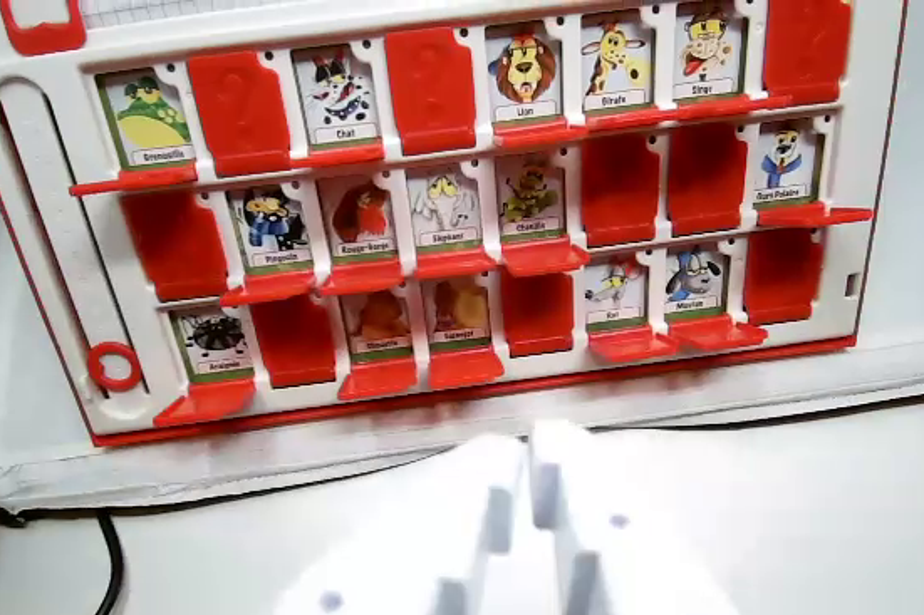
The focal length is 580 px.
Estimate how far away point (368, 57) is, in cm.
19.2
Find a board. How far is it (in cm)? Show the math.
Pixel: (51, 218)
Edges: (7, 222), (874, 222)
Size in the image = 874 - 7 = 867 px
Physical size ≈ 31.6 cm
Distance = focal length · physical size / size in the image = 580 · 31.6 / 867 = 21.1 cm
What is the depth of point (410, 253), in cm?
21.7
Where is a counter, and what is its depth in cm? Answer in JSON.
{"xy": [864, 505], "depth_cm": 23.9}
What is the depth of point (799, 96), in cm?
20.4
